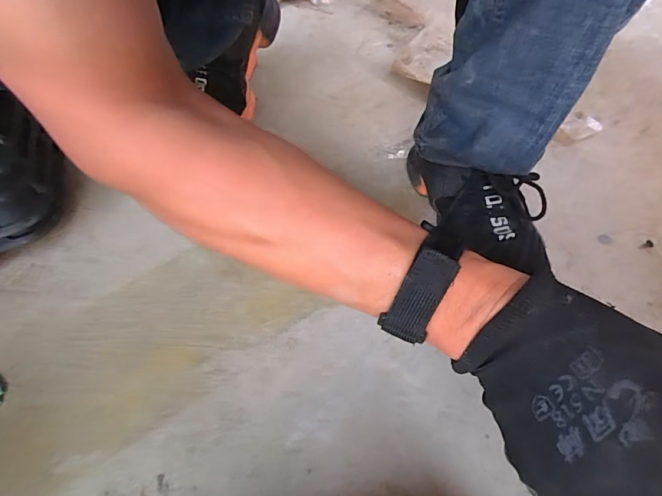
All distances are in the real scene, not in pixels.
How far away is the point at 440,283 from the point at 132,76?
17.9 cm

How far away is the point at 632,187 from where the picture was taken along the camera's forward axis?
450mm

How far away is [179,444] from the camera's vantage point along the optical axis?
32.0 centimetres

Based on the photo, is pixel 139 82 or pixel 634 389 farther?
pixel 139 82

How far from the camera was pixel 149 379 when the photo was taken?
1.162ft

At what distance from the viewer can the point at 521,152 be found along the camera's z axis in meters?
0.280

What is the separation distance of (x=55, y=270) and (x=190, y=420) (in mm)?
230

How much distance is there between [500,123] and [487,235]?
0.095 metres

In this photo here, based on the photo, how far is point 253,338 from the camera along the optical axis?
1.216 ft

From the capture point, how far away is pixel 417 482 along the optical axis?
292 millimetres

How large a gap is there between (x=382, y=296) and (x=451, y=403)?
167mm

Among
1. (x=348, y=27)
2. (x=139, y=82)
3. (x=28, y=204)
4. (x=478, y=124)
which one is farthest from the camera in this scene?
(x=348, y=27)

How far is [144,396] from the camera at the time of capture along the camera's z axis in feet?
1.133

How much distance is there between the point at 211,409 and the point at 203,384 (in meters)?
0.023

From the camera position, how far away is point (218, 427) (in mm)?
326

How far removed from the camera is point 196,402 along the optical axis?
13.37 inches

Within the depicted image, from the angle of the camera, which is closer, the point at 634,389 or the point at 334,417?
the point at 634,389

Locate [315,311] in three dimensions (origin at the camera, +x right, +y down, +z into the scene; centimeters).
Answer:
(-1.4, 6.1, 38.2)

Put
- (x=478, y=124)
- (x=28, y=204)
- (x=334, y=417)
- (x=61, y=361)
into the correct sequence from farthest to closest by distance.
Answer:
(x=28, y=204) > (x=61, y=361) > (x=334, y=417) > (x=478, y=124)

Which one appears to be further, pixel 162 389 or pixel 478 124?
pixel 162 389

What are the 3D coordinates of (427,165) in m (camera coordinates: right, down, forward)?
(0.096, -0.082, 0.385)

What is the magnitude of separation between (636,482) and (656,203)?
41.1 cm

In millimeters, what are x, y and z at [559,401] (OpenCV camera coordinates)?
(97, 65, 162)
